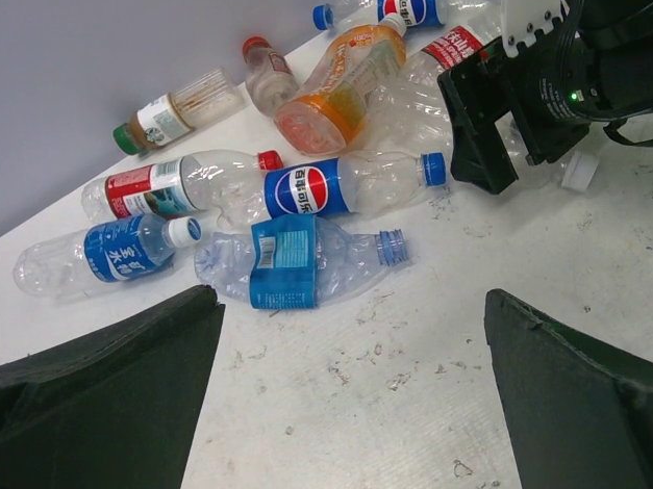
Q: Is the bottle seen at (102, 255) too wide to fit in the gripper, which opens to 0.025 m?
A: Yes
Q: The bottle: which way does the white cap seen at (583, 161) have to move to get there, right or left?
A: Left
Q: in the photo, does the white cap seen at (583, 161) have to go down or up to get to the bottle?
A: Down
